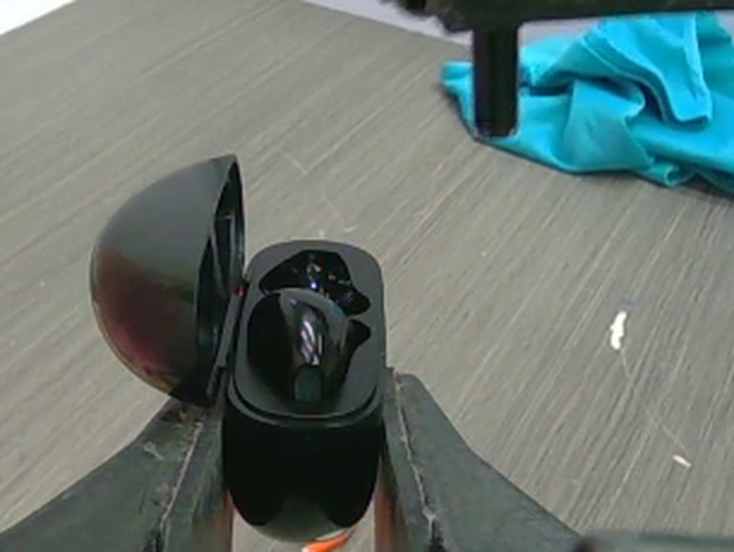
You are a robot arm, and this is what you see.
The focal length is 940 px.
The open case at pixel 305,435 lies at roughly 4.3 inches from the camera.
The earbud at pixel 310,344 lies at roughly 4.4 inches from the camera.
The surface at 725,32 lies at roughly 27.5 inches from the camera.
